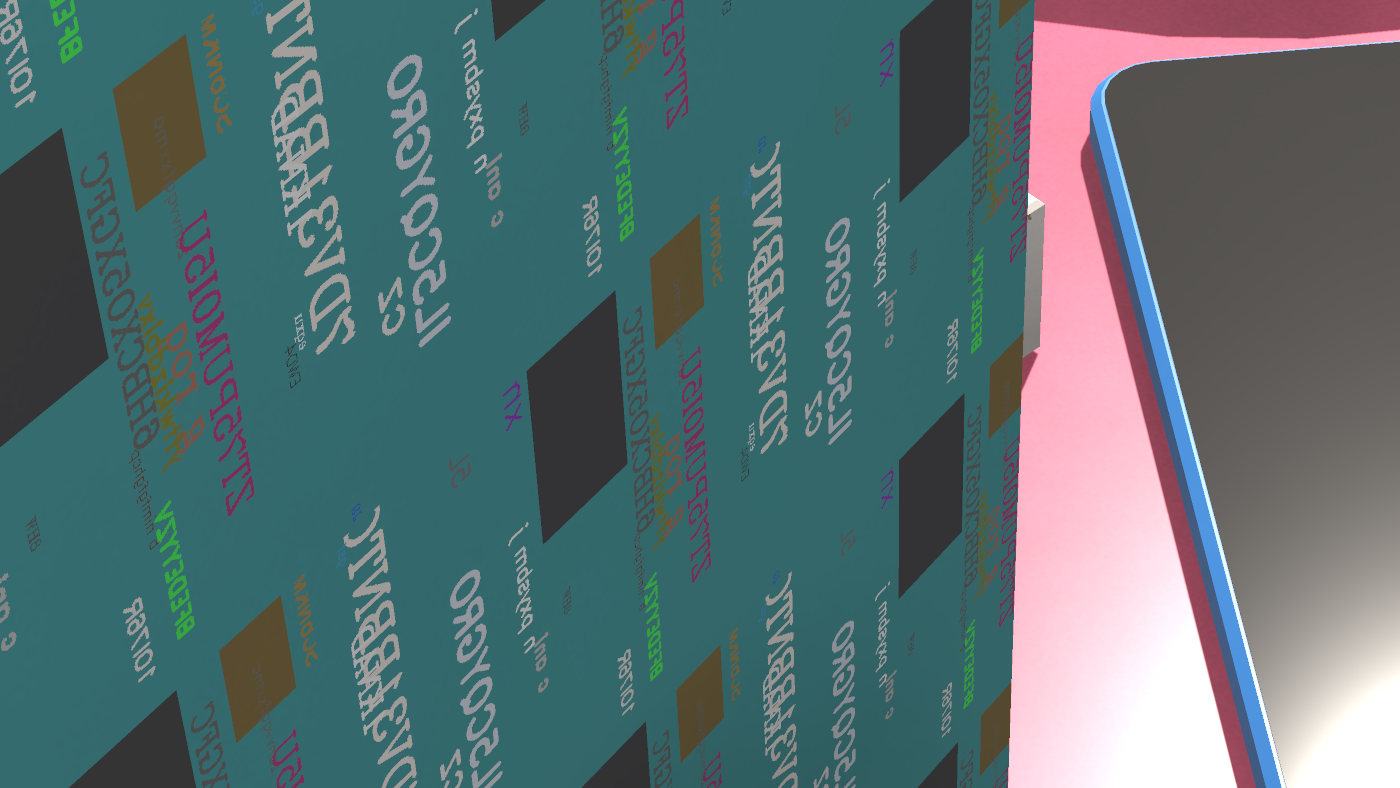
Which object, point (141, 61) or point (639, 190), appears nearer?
point (141, 61)

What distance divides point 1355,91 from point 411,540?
0.910ft

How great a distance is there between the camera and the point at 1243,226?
50.3cm

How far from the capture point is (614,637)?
31.3 cm

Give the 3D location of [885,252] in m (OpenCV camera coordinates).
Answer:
(0.017, -0.013, 0.327)

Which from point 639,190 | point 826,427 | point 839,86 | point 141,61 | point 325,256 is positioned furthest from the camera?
point 826,427

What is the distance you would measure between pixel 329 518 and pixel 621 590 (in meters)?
0.049

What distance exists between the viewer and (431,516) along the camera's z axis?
11.00 inches

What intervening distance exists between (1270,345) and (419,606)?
226 millimetres

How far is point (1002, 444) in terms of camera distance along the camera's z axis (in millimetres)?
368

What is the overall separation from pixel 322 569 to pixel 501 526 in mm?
23

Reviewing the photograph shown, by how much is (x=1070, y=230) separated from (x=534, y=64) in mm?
259

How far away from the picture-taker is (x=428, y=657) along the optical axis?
0.288 m

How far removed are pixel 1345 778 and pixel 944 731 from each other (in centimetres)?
6.8

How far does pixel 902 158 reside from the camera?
32.3cm

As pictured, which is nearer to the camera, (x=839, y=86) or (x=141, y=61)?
(x=141, y=61)

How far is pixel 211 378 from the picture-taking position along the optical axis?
0.248 m

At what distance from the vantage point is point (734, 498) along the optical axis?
1.056 feet

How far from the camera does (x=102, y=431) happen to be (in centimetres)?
24.0

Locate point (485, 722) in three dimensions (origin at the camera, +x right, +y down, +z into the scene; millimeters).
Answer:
(-18, 27, 300)

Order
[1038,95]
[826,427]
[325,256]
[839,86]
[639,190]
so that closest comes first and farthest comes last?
[325,256]
[639,190]
[839,86]
[826,427]
[1038,95]

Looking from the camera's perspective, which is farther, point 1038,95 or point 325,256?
point 1038,95

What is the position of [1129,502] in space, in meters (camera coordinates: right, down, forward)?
(0.057, 0.014, 0.476)
